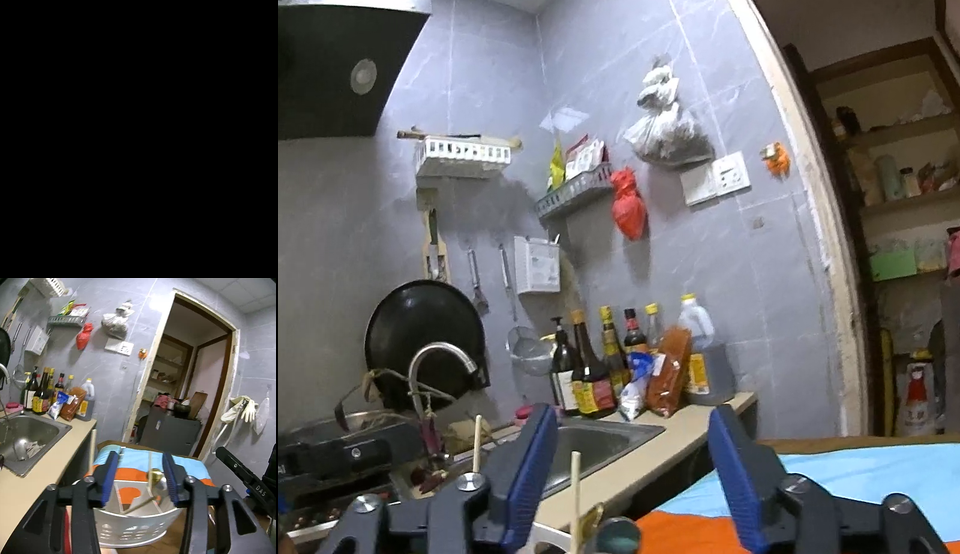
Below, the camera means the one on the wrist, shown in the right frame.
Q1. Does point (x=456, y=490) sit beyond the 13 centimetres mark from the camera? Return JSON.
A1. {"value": false}

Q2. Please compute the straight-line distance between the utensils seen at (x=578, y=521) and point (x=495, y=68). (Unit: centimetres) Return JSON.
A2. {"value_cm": 135.4}

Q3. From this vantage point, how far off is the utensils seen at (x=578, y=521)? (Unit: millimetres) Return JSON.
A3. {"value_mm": 184}

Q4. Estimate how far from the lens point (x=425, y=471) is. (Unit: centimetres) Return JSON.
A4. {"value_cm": 55.9}

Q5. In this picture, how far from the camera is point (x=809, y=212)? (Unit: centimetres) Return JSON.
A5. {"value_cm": 69.4}

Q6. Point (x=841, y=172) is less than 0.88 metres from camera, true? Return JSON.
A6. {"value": false}

